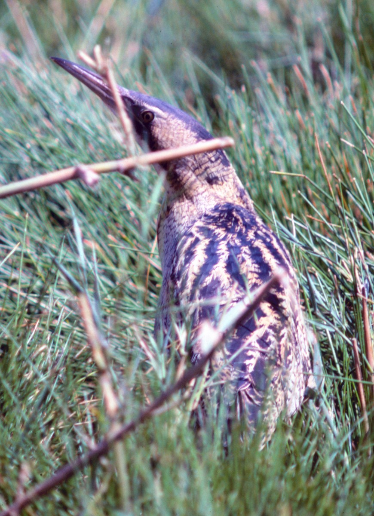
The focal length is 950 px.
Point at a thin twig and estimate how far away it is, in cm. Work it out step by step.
Location: (114, 88)
Edges: (93, 49), (133, 153)
Span in pixels = √((133 − 93)² + (153 − 49)²) = 111 px
Physical span ≈ 11.0 cm
Depth = focal length × physical span ÷ span in pixels = 950 × 11.0 ÷ 111 = 94.1 cm
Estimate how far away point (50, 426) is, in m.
1.089
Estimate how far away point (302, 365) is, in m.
1.230
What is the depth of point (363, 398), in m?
1.131
